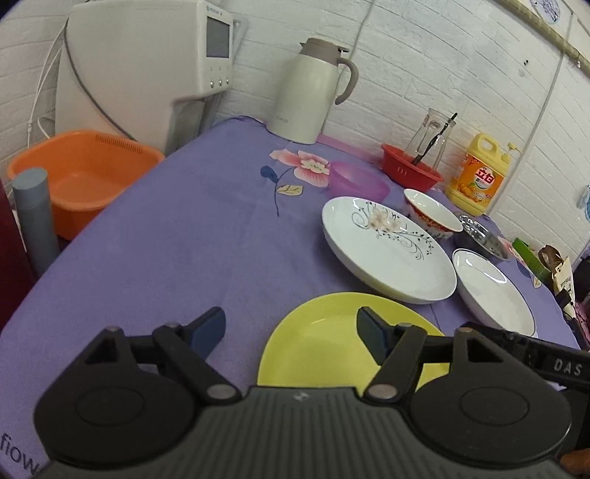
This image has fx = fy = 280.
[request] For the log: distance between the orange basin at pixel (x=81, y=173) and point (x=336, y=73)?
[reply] approximately 0.661 m
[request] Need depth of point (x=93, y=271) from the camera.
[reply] approximately 0.164 m
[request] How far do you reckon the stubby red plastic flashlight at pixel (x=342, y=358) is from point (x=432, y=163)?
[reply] The camera can't see the stubby red plastic flashlight from here.
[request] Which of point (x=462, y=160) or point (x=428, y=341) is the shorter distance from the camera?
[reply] point (x=428, y=341)
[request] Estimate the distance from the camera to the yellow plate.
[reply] approximately 0.188 m
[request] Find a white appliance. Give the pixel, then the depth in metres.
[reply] (x=148, y=66), 0.408 m
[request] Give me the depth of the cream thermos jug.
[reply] approximately 0.539 m
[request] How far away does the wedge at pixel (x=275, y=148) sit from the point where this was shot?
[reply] No wedge in view, so I can't say.
